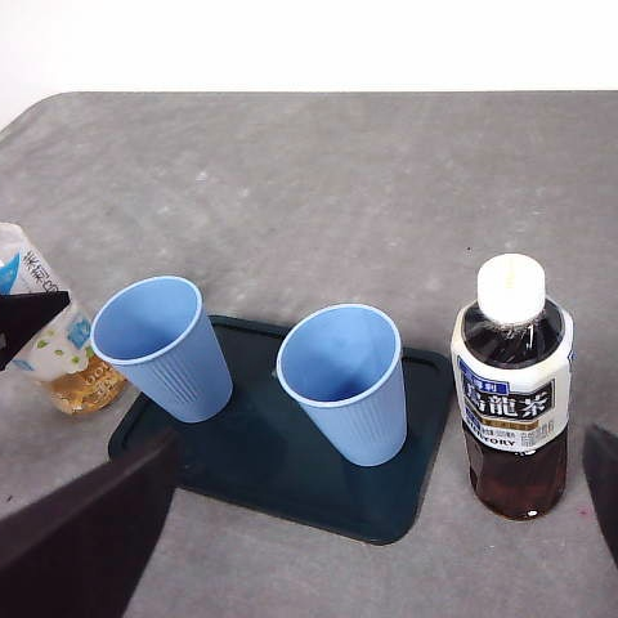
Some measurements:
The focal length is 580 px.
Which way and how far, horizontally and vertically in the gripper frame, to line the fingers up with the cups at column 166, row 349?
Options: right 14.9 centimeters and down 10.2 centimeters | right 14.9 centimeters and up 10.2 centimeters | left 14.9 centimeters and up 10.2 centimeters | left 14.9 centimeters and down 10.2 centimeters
left 14.9 centimeters and down 10.2 centimeters

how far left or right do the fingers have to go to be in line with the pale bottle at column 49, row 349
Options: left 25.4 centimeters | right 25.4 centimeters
left 25.4 centimeters

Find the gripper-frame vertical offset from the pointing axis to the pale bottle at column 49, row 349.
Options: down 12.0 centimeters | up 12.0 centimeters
down 12.0 centimeters

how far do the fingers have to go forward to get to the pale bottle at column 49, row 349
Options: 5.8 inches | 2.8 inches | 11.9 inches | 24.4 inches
11.9 inches

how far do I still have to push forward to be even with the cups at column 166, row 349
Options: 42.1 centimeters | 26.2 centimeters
26.2 centimeters

